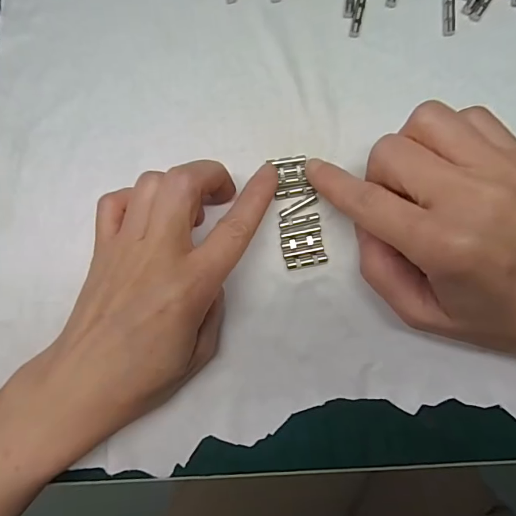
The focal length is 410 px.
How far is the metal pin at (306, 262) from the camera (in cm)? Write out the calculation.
Edges: (286, 264), (327, 257)
Actual size ≈ 2.1 cm
Size in the image = √((327 - 286)² + (264 - 257)²) = 42 px
Distance = focal length × actual size / size in the image = 410 × 2.1 / 42 = 20.5 cm
